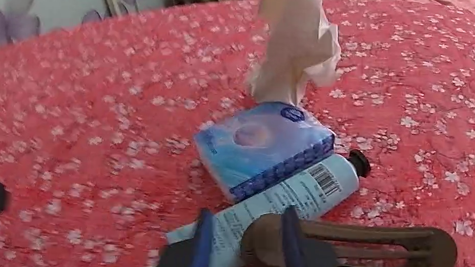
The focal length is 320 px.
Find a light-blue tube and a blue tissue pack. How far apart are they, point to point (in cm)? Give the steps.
Light-blue tube: at (327, 183), depth ≈ 15.5 cm
Blue tissue pack: at (265, 143), depth ≈ 17.6 cm
Gap in the image plane ≈ 3.6 cm
Depth gap = 17.6 − 15.5 = 2.1 cm
Total distance = √(gap in the image plane² + depth gap²) = √(3.6² + 2.1²) = 4.2 cm
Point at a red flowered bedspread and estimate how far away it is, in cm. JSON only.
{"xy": [85, 120], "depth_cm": 25.1}
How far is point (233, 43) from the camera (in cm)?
30.8
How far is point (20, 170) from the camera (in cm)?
21.7
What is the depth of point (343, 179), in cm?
15.5
